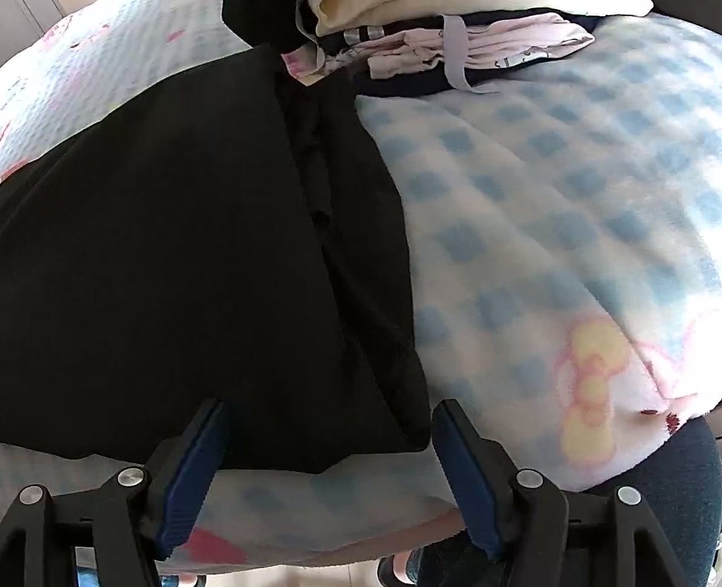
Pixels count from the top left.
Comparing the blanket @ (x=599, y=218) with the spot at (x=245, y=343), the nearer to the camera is the spot at (x=245, y=343).
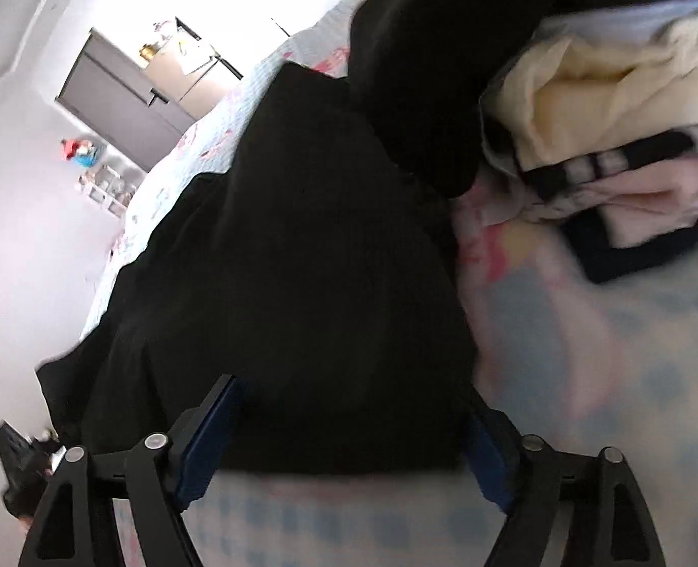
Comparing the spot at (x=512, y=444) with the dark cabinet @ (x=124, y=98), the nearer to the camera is the spot at (x=512, y=444).
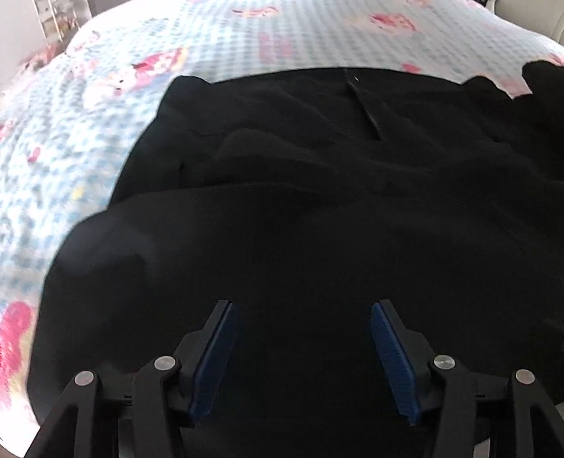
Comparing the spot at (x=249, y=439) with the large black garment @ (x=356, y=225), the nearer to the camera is the spot at (x=249, y=439).
